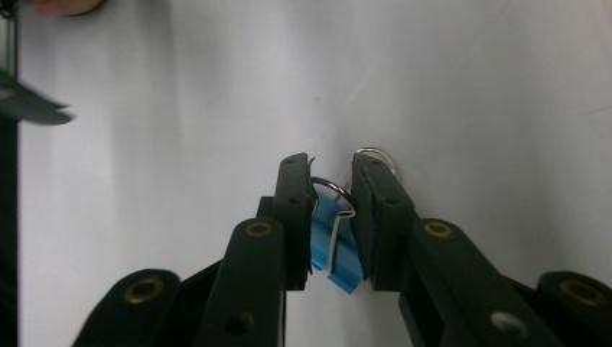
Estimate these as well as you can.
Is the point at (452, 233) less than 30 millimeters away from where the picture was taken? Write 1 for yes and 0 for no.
0
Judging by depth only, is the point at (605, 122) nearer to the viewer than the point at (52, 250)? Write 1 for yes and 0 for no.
1
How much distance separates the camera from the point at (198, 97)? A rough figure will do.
Close to 160 millimeters.
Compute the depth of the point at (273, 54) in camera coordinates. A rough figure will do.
I'd estimate 158 millimeters.
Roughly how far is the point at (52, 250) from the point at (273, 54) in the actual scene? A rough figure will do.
About 150 millimeters, straight-line.
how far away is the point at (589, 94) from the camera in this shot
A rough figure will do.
I'd estimate 134 millimeters.
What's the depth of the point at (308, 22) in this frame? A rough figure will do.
It's about 158 millimeters away.
